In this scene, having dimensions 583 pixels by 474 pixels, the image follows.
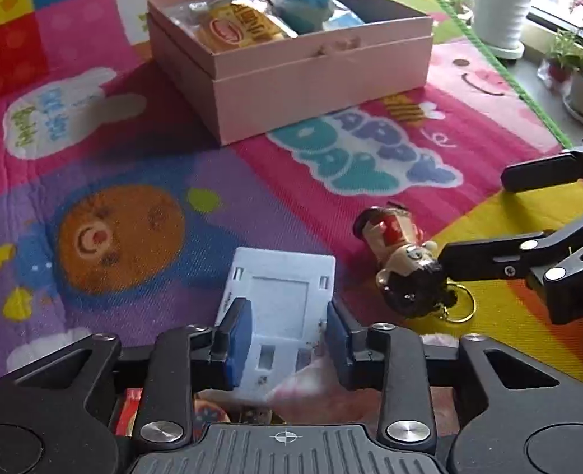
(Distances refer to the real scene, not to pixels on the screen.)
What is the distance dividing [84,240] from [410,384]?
0.210 metres

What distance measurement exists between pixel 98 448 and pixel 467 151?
295 millimetres

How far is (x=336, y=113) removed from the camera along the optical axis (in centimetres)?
31.5

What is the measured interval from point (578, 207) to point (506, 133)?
0.091 metres

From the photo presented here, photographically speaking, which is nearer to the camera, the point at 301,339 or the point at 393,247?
the point at 301,339

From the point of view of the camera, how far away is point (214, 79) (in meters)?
0.250

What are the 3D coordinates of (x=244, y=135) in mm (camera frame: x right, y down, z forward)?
(-33, -71, 288)

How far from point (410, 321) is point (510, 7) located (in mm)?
1822

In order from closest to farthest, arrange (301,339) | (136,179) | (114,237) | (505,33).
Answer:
1. (301,339)
2. (114,237)
3. (136,179)
4. (505,33)

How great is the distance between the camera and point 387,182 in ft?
0.852

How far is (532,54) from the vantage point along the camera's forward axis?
1666 millimetres

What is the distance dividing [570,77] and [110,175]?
184.2cm

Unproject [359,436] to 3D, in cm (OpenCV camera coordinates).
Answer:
(1.1, 3.3, 6.3)

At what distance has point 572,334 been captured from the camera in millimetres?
178

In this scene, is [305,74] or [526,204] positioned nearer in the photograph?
[526,204]

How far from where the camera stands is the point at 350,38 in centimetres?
27.7

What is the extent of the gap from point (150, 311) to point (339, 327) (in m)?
0.111

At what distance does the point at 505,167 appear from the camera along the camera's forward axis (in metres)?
0.248

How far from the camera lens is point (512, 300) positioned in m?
0.197

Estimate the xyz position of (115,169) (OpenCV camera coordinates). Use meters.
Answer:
(-0.122, -0.046, 0.270)

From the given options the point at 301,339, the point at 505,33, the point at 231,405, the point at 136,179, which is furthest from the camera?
the point at 505,33

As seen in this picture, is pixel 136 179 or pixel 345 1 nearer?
pixel 136 179

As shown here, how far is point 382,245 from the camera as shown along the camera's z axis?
198 millimetres
